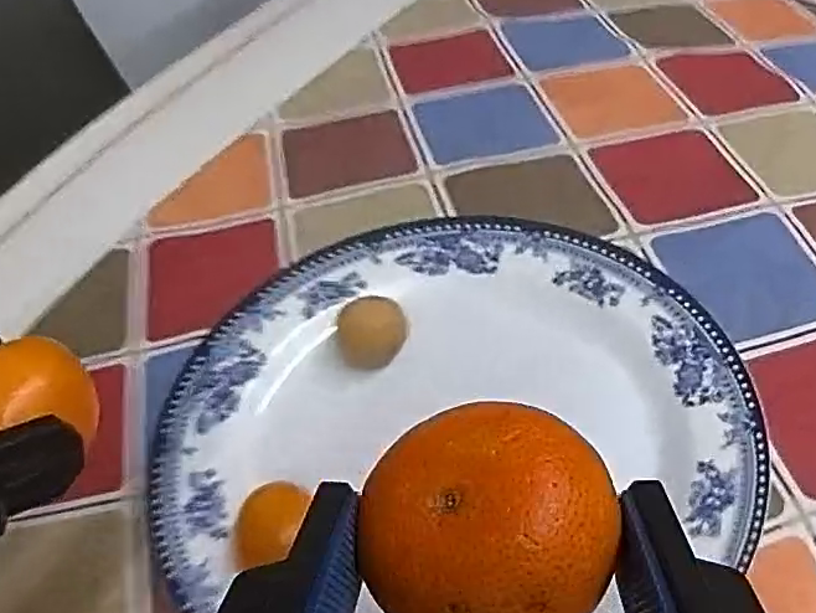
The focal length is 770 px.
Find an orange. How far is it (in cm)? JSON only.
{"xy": [487, 515], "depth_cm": 10.4}
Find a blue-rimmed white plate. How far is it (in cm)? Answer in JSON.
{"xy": [549, 319], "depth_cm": 30.7}
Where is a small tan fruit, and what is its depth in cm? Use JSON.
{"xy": [370, 330], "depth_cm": 28.8}
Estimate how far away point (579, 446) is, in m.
0.12
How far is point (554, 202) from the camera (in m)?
0.36
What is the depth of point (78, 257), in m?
0.36
